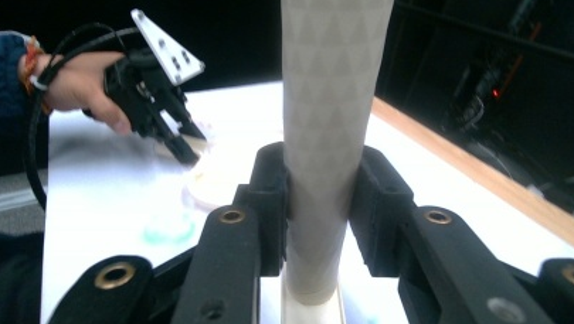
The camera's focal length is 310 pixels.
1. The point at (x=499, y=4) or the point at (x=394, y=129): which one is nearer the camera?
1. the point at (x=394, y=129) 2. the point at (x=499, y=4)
1
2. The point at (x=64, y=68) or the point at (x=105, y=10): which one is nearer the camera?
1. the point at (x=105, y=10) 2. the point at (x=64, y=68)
2
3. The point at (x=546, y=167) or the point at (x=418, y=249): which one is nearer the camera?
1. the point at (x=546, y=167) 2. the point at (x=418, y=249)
2
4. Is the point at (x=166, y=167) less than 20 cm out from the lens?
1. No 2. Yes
1
